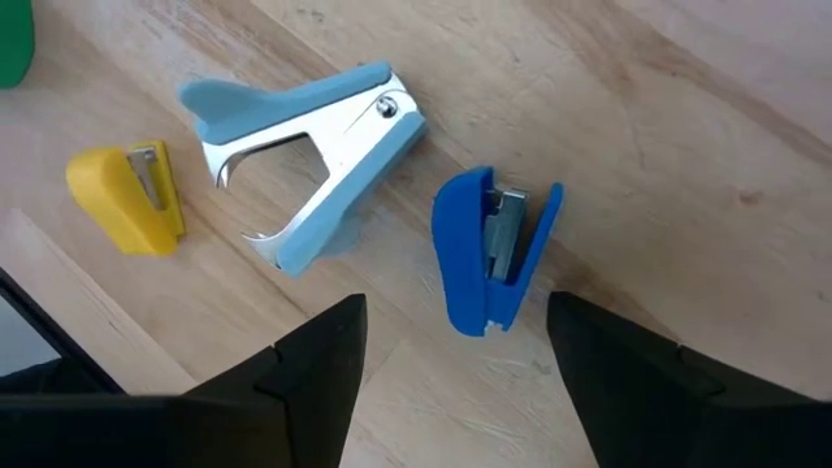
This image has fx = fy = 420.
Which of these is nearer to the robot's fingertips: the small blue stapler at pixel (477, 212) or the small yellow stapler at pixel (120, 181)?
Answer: The small blue stapler.
